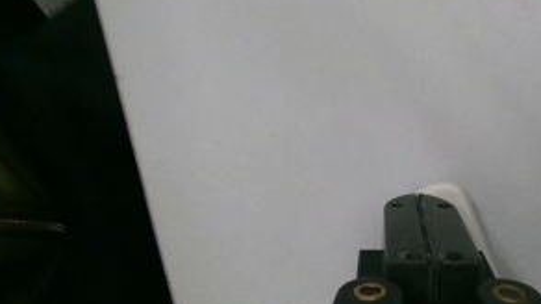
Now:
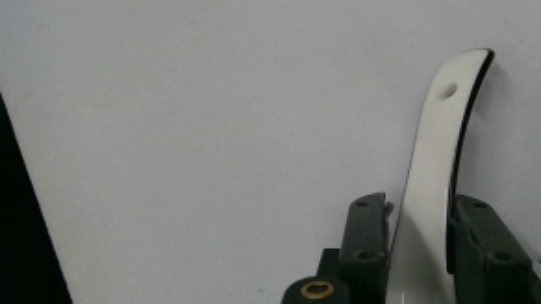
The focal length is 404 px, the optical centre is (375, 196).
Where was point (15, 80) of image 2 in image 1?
[150, 139]
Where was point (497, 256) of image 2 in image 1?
on the gripper
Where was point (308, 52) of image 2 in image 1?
[468, 142]
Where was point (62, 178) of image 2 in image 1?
[192, 251]
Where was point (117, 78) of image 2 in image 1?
[255, 148]
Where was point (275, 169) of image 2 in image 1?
hidden
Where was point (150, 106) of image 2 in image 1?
[291, 182]
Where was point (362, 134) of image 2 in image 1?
[534, 243]
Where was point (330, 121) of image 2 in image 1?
[496, 223]
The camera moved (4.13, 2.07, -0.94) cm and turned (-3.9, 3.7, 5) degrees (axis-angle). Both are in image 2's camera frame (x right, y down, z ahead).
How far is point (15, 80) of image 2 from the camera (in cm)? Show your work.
In image 1: (150, 139)
Lens distortion: small
With the camera's turn undone = (150, 139) rotated by (3.9, -3.7, -5) degrees = (106, 130)
Shift in x = 106 - 15 = 91 px
Pixels from centre = 106 - 375 = -269 px
Depth = (focal length × move right - pixels from centre × move ahead) / shift = (404 × 4.13 - (-269) × (-0.94)) / 91 = (1668.52 - 252.86) / 91 = 1415.66 / 91 = 15.6 cm
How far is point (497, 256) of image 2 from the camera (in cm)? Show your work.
In image 1: it moves with the camera, so can't triangulate
Estimated depth ≈ 6.9 cm
